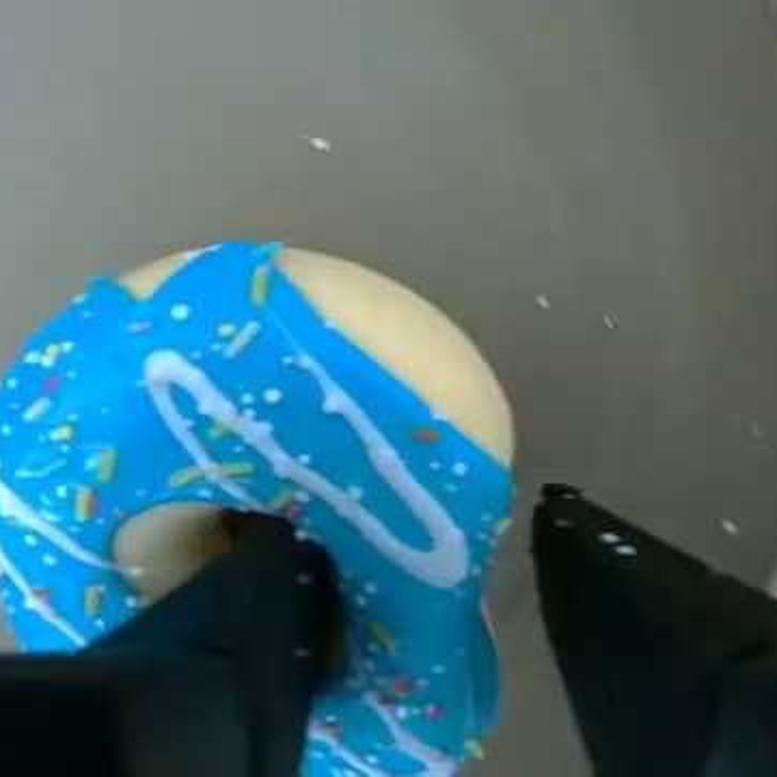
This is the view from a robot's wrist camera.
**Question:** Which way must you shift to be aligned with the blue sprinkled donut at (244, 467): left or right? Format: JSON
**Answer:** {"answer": "left"}

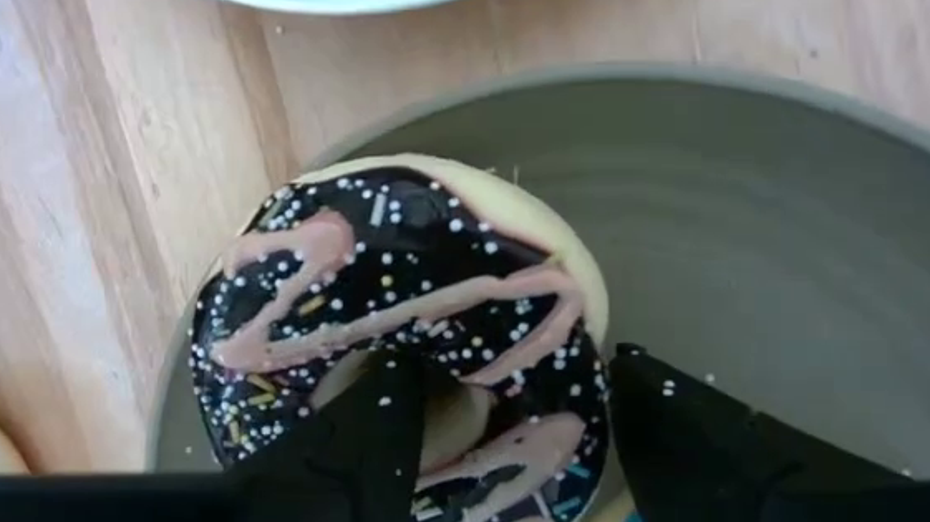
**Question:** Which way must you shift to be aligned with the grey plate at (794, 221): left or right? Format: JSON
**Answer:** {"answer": "right"}

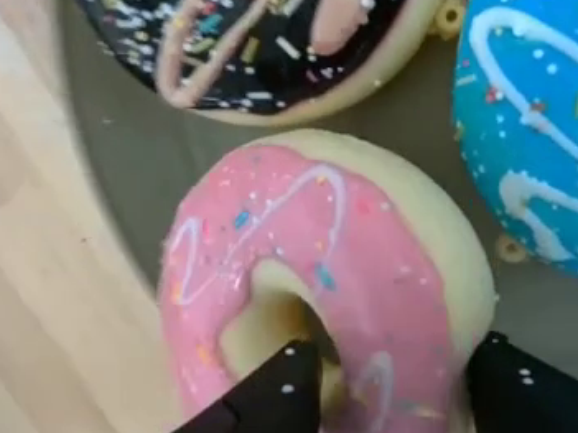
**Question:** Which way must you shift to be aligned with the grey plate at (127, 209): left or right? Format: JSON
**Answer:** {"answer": "left"}

